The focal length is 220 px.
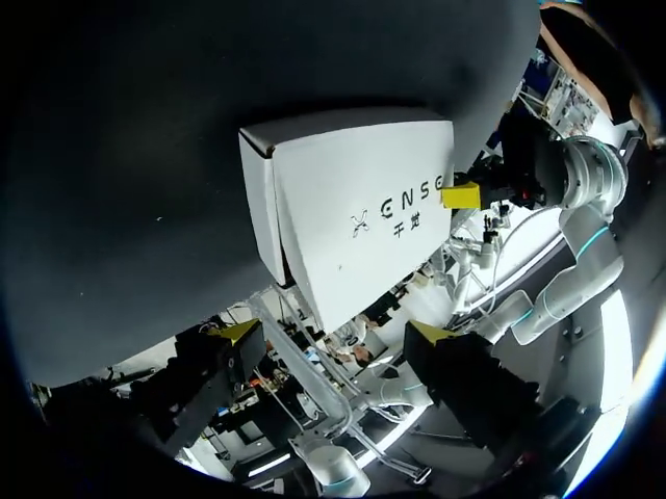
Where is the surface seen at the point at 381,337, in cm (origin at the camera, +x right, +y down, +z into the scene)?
(128.9, 259.2, 563.5)

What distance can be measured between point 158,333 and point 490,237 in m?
1.64

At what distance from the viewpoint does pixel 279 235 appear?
0.14m

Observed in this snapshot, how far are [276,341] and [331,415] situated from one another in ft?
1.51

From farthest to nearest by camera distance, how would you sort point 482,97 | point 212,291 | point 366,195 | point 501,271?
point 501,271 → point 482,97 → point 212,291 → point 366,195

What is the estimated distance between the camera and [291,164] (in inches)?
3.91

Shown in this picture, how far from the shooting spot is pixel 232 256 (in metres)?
0.19

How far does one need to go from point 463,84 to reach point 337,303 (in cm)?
31.4

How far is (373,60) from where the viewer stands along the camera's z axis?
117 millimetres

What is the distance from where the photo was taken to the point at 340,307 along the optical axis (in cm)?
16.1

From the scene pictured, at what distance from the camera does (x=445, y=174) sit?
0.19m

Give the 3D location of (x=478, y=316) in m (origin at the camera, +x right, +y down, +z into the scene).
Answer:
(3.688, 1.867, 4.574)

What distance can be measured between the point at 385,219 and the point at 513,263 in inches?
209.91

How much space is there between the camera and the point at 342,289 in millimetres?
155

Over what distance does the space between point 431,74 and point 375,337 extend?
5962 mm

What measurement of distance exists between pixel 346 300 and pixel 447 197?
0.14 metres

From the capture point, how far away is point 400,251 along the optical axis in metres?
0.18

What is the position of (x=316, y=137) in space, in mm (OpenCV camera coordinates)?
(-9, -53, 101)

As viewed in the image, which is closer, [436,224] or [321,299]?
[321,299]

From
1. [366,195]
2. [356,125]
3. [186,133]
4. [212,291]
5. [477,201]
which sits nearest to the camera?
[186,133]

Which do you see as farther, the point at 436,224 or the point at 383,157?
the point at 436,224

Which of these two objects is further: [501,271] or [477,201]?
[501,271]

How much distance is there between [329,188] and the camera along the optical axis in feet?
0.38
